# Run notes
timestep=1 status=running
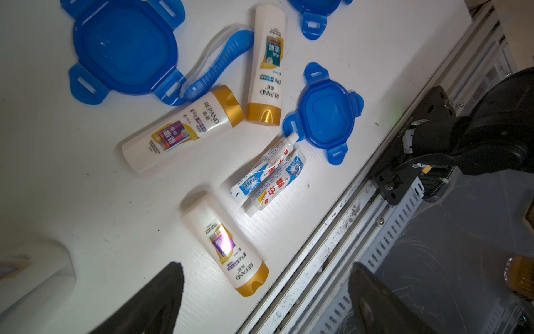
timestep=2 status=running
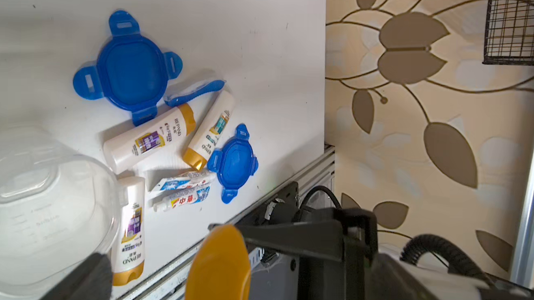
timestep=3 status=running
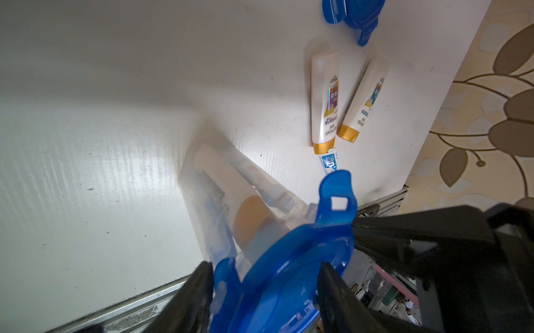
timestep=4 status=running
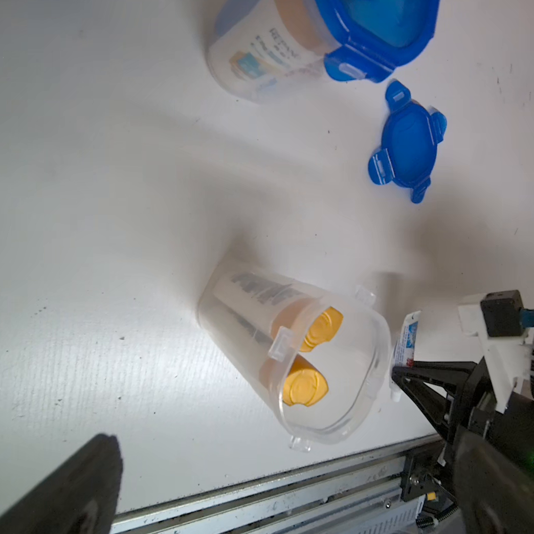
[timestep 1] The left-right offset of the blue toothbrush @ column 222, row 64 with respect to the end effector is 0.046 metres left.
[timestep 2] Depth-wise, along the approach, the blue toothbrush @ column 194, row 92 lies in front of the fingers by 0.293 metres.
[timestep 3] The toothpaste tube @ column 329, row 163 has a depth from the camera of 0.303 metres.
